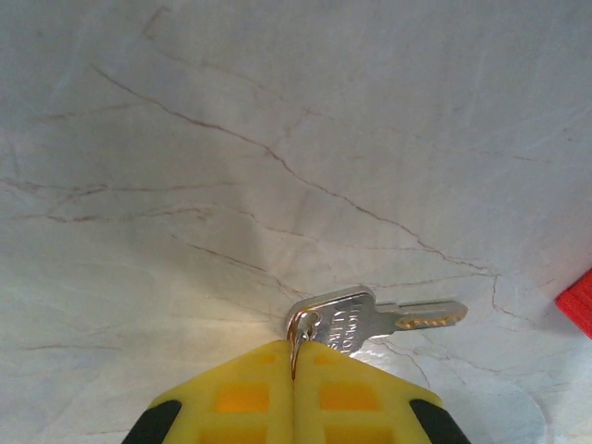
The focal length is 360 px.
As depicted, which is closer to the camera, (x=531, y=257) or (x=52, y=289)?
(x=52, y=289)

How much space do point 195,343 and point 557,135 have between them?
95 millimetres

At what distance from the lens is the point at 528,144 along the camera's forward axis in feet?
0.25

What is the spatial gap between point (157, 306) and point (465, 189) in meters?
0.07

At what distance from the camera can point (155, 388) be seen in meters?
0.10

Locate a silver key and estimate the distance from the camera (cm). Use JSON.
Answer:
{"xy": [370, 320], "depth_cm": 10.0}

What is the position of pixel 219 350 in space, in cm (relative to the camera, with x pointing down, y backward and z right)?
(3.3, -9.3, -1.8)

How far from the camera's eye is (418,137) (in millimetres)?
69

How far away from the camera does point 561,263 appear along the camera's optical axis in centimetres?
10.7

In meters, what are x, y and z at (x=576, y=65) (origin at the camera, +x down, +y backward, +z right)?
(-0.030, -0.068, 0.054)

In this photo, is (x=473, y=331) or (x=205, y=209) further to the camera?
(x=473, y=331)

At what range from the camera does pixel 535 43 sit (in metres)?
0.06

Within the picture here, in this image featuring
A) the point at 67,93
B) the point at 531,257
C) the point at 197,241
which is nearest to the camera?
the point at 67,93

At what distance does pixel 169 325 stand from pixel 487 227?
0.262ft

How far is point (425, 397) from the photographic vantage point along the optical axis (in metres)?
0.06

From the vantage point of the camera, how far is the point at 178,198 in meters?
0.07

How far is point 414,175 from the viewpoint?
75mm
